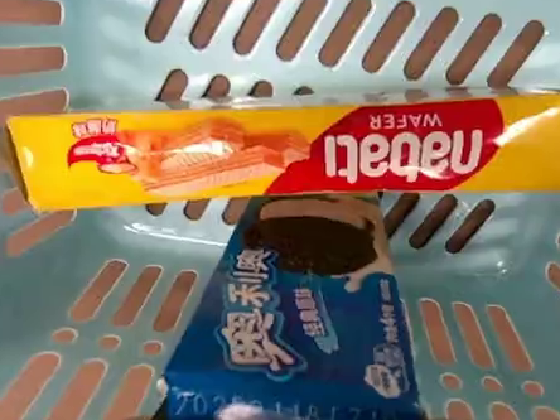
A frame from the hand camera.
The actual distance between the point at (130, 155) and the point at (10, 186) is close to 3.0 inches.
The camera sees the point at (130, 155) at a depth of 6.8 inches.
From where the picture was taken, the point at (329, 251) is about 6.5 inches away.
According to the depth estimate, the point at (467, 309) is 10.3 inches from the camera.
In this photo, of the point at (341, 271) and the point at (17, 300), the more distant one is the point at (17, 300).
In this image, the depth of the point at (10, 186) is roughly 8.5 inches.
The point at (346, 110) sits 6.4 inches from the camera.
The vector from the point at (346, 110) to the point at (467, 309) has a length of 6.2 inches.
